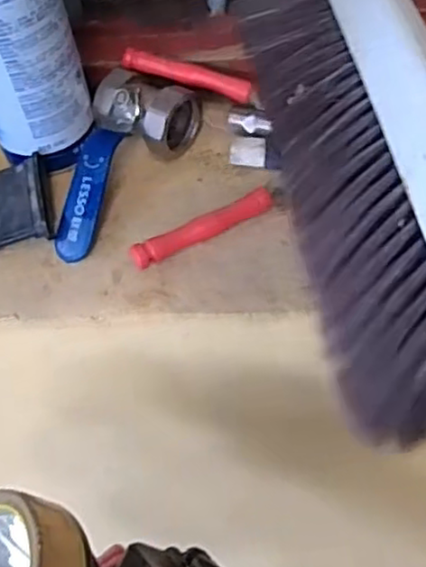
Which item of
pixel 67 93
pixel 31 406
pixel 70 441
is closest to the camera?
pixel 67 93

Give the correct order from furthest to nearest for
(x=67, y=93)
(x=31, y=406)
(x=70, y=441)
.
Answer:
(x=70, y=441)
(x=31, y=406)
(x=67, y=93)

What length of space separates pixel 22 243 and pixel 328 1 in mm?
237

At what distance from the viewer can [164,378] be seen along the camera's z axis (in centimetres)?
42.2

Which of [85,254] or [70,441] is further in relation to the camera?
[70,441]

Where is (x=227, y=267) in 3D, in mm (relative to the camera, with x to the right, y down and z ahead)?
(9, -11, 386)

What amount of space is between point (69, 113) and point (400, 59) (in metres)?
0.197

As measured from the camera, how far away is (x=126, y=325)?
377 mm

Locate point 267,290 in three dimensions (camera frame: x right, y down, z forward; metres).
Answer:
(0.031, 0.002, 0.376)

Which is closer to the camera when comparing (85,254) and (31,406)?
(85,254)

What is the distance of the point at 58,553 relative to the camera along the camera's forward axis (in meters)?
0.298

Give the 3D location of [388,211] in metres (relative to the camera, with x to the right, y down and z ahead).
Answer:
(0.083, -0.035, 0.310)

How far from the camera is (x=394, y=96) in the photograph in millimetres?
318

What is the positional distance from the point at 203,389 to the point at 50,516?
0.136 m

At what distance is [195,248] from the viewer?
0.392m

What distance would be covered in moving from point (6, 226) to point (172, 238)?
9.9cm

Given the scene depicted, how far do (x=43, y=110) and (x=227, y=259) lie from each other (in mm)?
139

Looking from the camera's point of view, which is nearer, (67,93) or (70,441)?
(67,93)

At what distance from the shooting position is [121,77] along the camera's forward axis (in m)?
0.422

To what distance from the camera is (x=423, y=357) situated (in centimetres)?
27.4

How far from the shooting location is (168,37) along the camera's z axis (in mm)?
443

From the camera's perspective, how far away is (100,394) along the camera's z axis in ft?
1.472

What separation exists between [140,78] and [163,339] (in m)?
0.170
